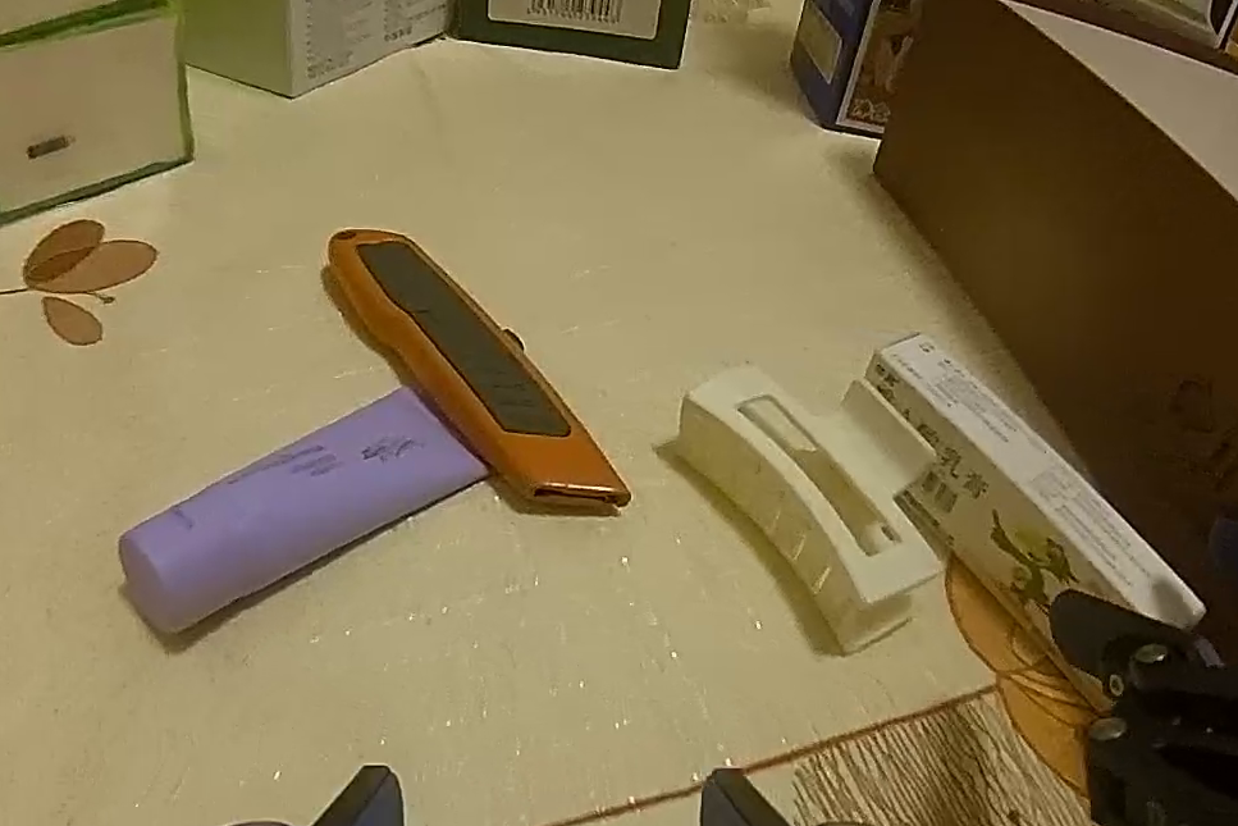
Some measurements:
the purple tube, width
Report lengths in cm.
3.1 cm.

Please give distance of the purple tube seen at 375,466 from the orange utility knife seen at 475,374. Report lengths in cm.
4.5 cm.

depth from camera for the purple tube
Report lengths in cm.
26.1 cm.

